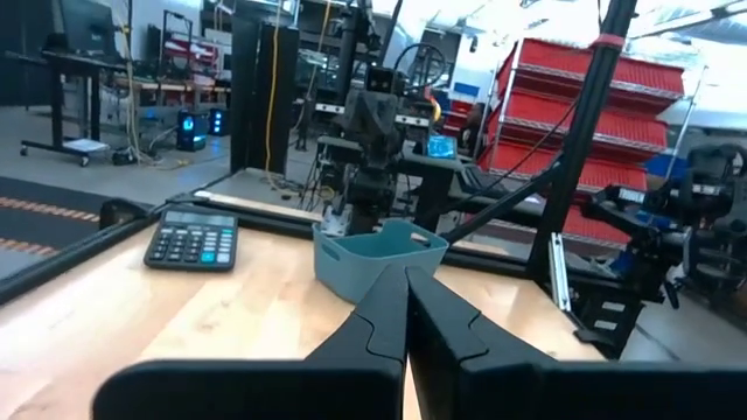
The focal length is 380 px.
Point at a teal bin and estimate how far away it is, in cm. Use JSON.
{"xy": [354, 257], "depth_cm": 51.8}
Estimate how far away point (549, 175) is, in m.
0.71
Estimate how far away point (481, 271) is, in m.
0.76
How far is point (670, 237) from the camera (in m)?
0.72
